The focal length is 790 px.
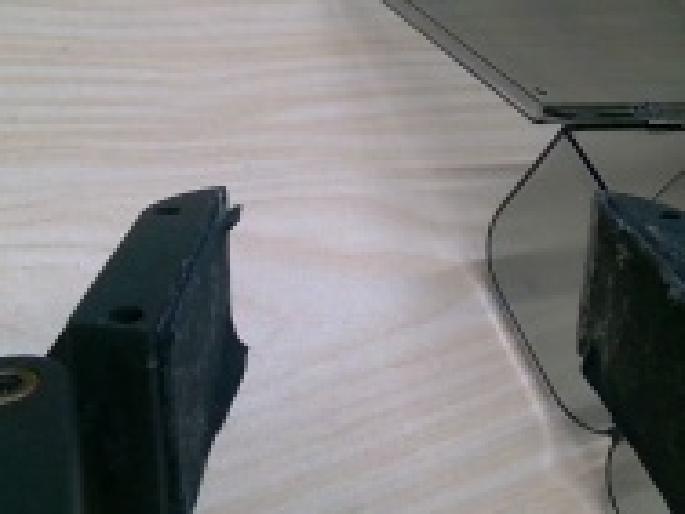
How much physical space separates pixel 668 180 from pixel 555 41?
0.05m

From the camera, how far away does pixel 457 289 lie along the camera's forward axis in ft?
0.65

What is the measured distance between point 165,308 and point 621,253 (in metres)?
0.06

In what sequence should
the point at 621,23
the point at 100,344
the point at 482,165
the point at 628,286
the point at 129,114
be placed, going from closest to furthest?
1. the point at 100,344
2. the point at 628,286
3. the point at 129,114
4. the point at 482,165
5. the point at 621,23

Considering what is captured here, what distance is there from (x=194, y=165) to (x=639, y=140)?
0.11 meters

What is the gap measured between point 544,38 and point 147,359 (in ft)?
0.61

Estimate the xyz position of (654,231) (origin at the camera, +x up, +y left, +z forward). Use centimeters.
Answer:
(0.3, -3.8, 9.7)

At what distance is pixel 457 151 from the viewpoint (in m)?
0.23

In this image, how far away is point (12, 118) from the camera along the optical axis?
17.7 centimetres

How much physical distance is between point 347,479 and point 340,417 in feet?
0.04

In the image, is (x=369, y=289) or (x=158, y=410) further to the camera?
(x=369, y=289)

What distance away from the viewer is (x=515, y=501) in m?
0.17

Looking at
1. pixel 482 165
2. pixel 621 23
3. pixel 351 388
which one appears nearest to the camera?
pixel 351 388

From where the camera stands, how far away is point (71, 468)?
61mm

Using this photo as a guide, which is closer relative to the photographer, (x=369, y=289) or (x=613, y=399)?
(x=613, y=399)

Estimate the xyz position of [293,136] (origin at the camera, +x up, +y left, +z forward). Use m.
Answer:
(0.031, 0.013, 0.207)

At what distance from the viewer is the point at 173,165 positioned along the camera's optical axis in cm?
18.6

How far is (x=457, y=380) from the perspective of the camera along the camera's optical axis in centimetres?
18.2

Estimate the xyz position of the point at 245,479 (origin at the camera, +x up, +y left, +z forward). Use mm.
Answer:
(-42, 18, 150)

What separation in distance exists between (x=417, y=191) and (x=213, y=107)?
0.06 metres

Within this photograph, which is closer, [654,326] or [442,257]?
[654,326]

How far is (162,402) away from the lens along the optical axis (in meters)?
0.08

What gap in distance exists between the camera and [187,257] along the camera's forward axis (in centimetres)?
8.8
